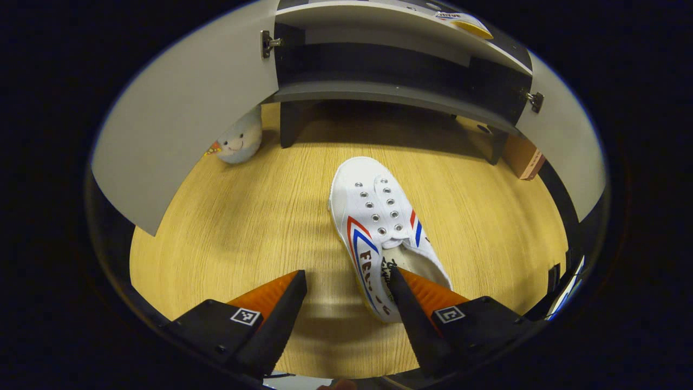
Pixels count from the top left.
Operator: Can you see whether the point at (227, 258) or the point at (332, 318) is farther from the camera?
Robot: point at (227, 258)
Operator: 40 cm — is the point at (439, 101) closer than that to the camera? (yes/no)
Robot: Yes.
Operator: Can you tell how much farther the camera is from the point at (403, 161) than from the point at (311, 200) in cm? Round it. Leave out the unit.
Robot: 5
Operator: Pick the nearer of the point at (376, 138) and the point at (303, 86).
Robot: point at (303, 86)
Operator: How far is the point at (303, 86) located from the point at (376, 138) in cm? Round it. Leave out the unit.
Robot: 19
